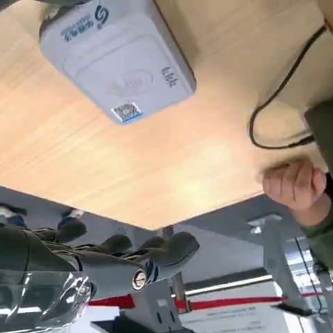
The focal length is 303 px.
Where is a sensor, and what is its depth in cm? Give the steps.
Location: (119, 59)
Opposite edges: (71, 81), (167, 29)
Size in pixels = √((167 - 71)² + (81 - 29)²) = 109 px
Physical size ≈ 8.4 cm
Depth = focal length · physical size / size in pixels = 303 · 8.4 / 109 = 23.4 cm
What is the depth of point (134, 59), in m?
0.23
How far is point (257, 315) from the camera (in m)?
5.98
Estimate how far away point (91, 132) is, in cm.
34.8
